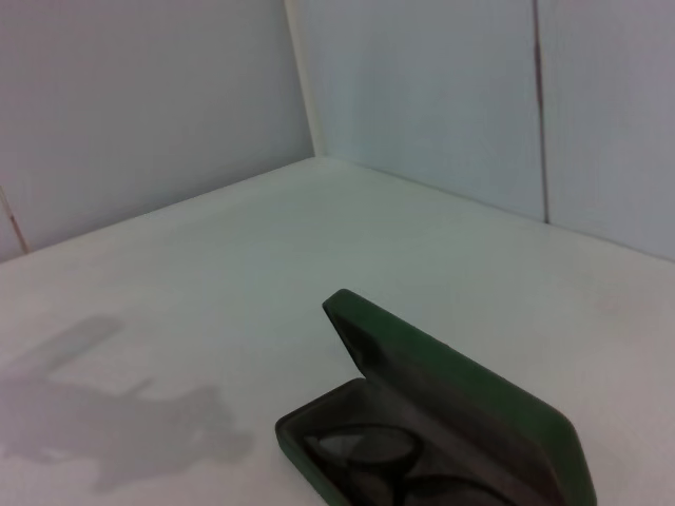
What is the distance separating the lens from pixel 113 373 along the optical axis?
437 mm

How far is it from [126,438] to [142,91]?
1.523 ft

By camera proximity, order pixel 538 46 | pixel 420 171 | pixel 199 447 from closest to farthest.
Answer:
pixel 199 447, pixel 538 46, pixel 420 171

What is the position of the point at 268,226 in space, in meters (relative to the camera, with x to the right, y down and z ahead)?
(-0.075, -0.028, 0.628)

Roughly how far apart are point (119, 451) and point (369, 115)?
1.468 feet

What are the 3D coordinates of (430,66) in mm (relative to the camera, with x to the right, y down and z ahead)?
(78, -170, 581)

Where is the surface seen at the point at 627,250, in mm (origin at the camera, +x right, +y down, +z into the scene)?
(210, -3, 478)

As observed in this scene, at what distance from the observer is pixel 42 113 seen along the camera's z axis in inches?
26.54

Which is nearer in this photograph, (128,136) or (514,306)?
(514,306)

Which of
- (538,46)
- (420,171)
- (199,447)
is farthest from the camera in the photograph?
(420,171)

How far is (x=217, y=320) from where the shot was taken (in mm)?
479

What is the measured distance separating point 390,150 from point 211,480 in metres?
0.433

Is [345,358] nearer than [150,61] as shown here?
Yes

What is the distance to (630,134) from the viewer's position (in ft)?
1.426

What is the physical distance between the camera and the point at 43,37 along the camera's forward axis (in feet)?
2.153

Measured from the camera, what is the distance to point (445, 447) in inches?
12.73

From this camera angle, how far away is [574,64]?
0.450 m

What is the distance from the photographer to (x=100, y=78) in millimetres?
697

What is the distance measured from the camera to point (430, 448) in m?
0.327

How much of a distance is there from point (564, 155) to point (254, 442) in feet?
1.019

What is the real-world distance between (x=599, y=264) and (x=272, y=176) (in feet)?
1.347

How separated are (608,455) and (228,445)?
199 millimetres
